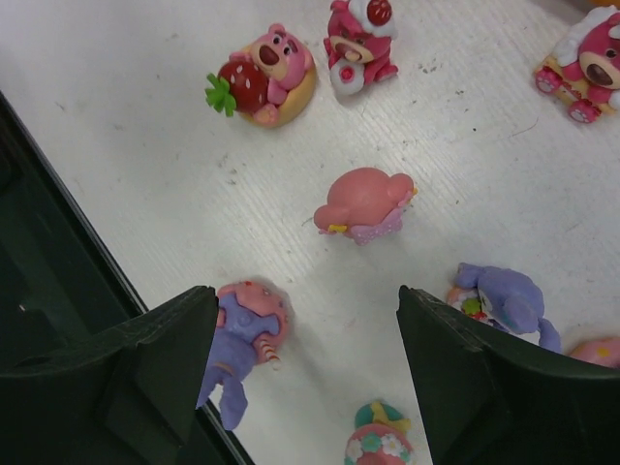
The forward distance from the fingertips along the gripper's pointing direction to the small toy at 366,199 is 6.4 cm.
Counting only the direction the gripper points, the pink figurine at 362,33 is ahead of the jaw tips by 12.5 cm.
The arm's lateral step to align the jaws with the pink figurine at 362,33 is 3.2 cm to the right.
With the gripper as reference, the small toy at 366,199 sits to the right.
